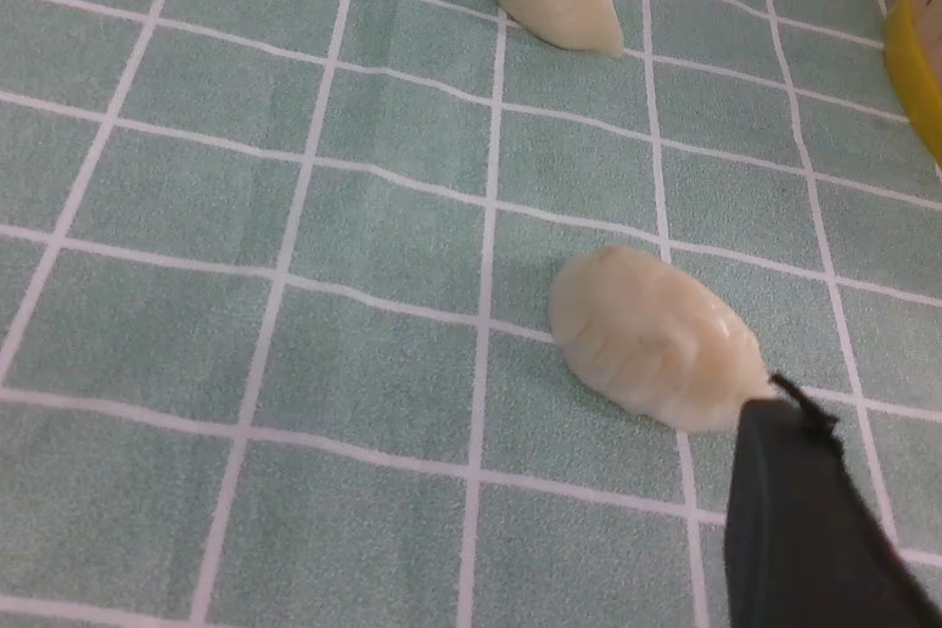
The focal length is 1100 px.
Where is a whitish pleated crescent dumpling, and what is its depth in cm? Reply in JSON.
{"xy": [651, 338], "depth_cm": 25.3}
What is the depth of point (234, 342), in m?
0.236
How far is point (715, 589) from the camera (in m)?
0.226
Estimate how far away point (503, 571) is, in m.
0.216
